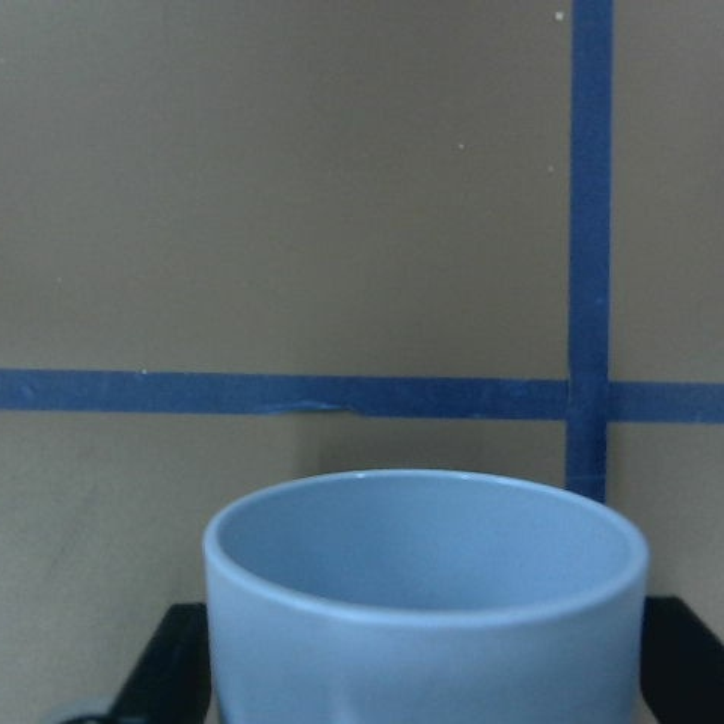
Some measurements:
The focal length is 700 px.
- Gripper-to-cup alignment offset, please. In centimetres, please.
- Left: 0.9 cm and up: 0.6 cm.
